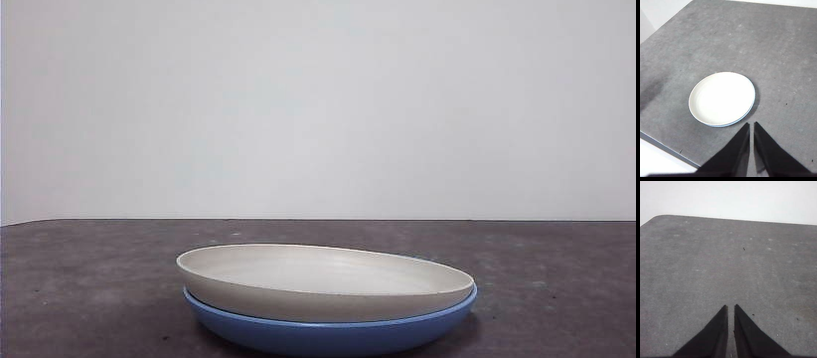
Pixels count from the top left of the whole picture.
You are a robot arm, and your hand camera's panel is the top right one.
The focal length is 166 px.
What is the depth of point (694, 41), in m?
0.758
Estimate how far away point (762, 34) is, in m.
0.713
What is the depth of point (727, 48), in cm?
69.5
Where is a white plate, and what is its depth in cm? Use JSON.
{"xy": [721, 97], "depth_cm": 53.8}
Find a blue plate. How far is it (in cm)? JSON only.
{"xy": [748, 110], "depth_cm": 48.7}
